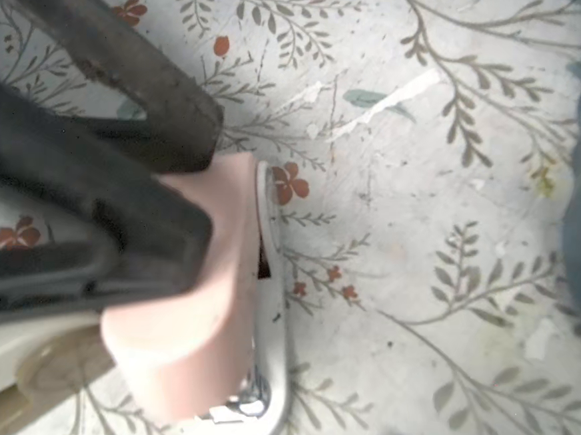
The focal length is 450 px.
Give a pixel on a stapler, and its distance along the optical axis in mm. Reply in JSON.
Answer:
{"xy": [186, 330], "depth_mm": 66}

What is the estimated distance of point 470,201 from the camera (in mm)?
126

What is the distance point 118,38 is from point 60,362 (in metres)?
0.069

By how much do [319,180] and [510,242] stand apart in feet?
0.177

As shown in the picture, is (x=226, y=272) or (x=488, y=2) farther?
(x=488, y=2)

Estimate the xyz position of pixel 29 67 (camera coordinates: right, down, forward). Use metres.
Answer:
(-0.104, -0.056, 0.178)

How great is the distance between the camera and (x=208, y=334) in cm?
6.5

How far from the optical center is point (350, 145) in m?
0.140

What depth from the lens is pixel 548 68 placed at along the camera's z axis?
14.2 centimetres

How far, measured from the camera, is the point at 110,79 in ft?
0.277

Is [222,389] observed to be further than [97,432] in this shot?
No

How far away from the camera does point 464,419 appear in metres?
0.102

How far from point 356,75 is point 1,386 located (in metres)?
0.129

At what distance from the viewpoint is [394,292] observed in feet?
0.384

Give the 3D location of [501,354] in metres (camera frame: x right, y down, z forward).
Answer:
(0.050, 0.031, 0.107)

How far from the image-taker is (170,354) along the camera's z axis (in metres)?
0.064

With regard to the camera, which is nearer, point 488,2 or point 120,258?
point 120,258

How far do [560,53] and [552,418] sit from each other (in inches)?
4.03
